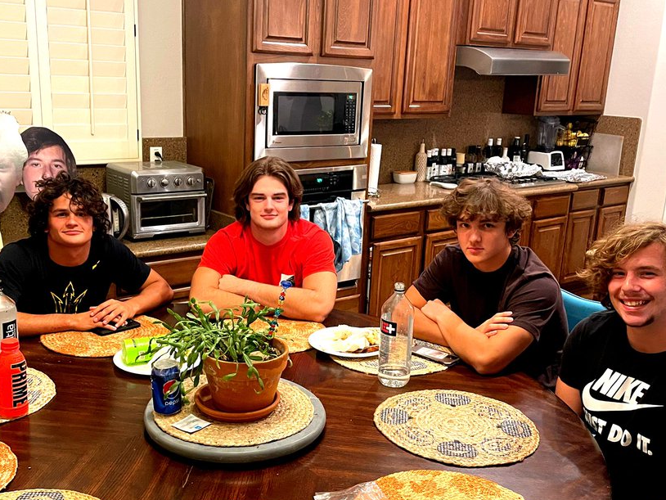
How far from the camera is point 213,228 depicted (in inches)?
145

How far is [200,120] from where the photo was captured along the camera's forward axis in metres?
3.73

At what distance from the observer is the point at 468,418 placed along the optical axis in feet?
5.11

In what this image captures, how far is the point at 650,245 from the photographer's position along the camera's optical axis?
1.56 m

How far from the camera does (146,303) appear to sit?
2206mm

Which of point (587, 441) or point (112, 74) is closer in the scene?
point (587, 441)

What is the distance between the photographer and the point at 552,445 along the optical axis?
1462mm

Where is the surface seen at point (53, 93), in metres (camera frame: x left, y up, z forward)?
(1.36, 0.76, 3.32)

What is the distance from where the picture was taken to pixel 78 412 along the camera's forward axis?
4.91ft

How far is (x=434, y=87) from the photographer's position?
4543mm

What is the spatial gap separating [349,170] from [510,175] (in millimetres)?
1636

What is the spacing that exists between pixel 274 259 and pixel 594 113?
4.22 metres

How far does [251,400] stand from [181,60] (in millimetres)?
2796

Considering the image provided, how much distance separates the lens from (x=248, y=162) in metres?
3.49

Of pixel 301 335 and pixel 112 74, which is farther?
pixel 112 74

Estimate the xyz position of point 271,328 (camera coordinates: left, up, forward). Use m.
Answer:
(0.13, -0.17, 1.44)

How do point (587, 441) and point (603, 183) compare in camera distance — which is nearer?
point (587, 441)

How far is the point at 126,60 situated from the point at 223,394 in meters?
2.62

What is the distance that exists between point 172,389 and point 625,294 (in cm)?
101

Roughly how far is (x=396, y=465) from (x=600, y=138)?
5.14 metres

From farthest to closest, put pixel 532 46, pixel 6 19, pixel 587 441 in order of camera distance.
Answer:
pixel 532 46 > pixel 6 19 > pixel 587 441

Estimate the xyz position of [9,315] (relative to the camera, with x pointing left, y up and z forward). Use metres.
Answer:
(0.73, -0.15, 1.52)

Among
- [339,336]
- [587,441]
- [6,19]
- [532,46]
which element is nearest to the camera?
[587,441]
